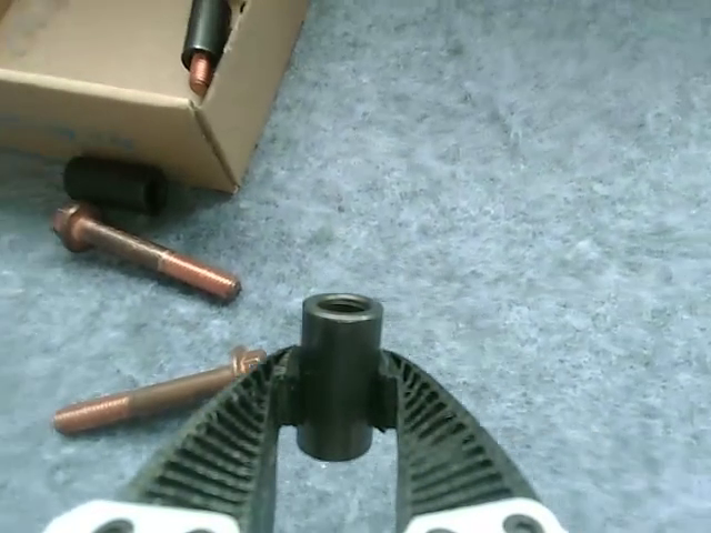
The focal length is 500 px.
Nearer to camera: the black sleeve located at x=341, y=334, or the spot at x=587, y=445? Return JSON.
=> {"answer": "black sleeve located at x=341, y=334"}
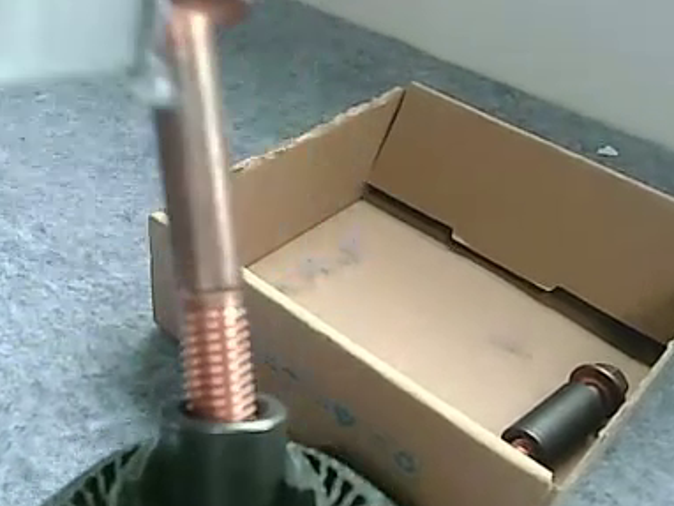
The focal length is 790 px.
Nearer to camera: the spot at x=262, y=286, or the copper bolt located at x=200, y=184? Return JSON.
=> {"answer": "copper bolt located at x=200, y=184"}
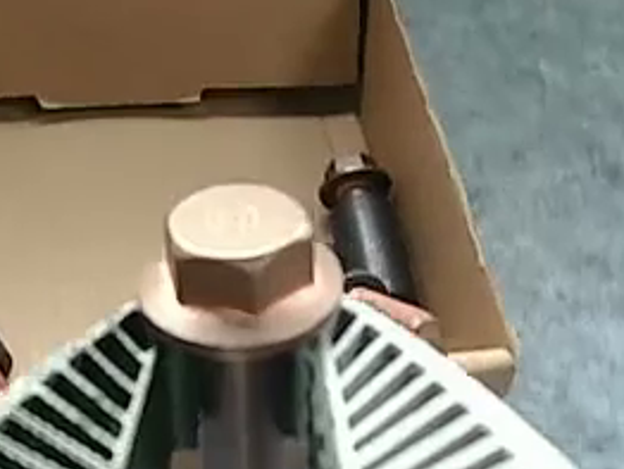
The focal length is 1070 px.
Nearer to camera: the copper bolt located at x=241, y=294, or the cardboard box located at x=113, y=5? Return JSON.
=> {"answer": "copper bolt"}
